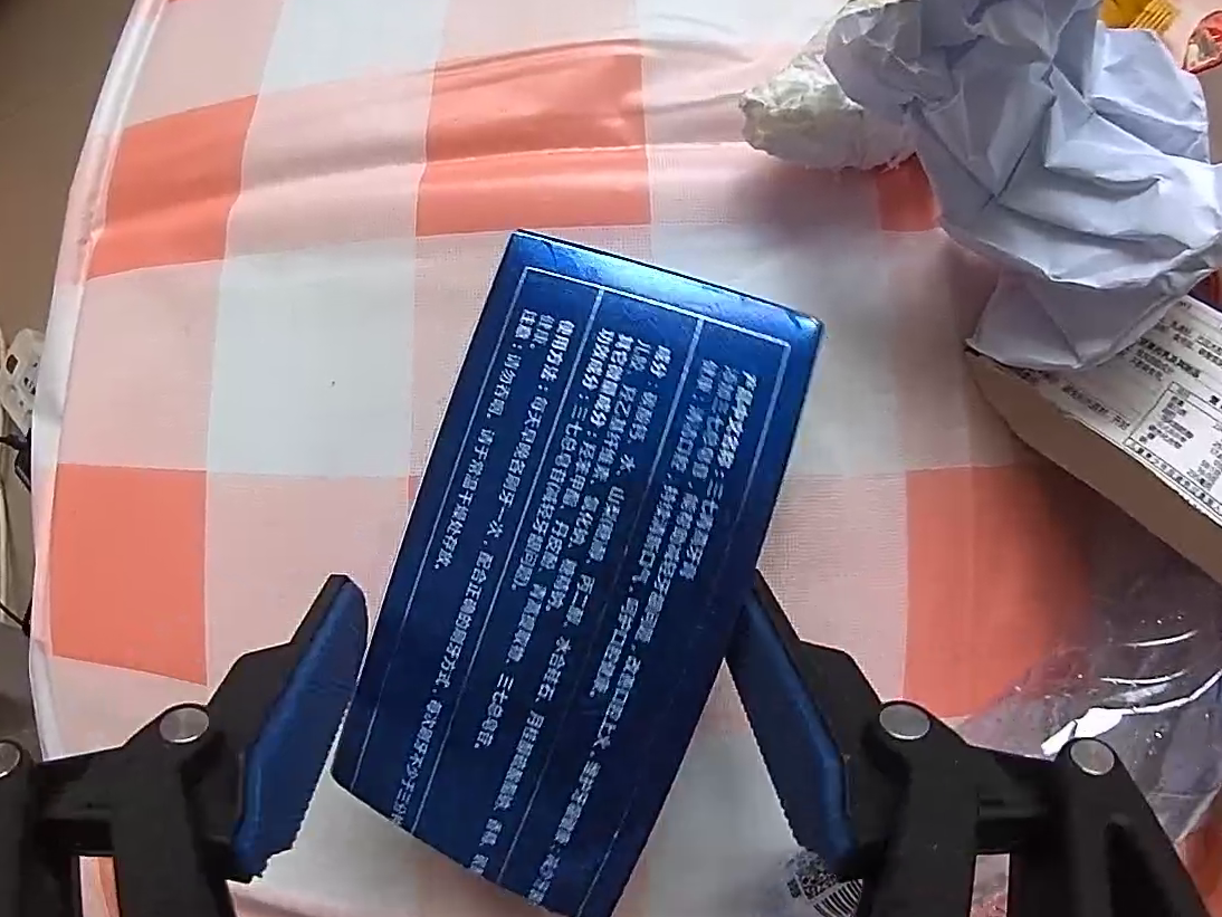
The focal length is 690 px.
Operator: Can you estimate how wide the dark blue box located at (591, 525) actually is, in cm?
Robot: 5.5 centimetres
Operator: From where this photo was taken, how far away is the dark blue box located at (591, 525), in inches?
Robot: 4.1 inches
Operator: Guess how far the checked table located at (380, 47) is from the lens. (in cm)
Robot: 17.3 centimetres
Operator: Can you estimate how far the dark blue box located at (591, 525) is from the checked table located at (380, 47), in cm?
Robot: 15.0 centimetres
